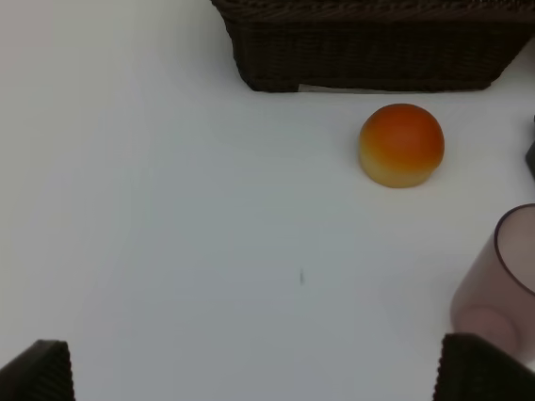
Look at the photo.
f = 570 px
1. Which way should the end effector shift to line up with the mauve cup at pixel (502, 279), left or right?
right
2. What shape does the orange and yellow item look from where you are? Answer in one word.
Round
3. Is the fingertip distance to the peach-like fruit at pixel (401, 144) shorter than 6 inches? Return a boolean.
false
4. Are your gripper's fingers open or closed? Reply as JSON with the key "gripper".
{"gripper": "open"}
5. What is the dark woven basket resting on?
A plain white surface
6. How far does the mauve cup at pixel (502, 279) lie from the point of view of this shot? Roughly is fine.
12 inches
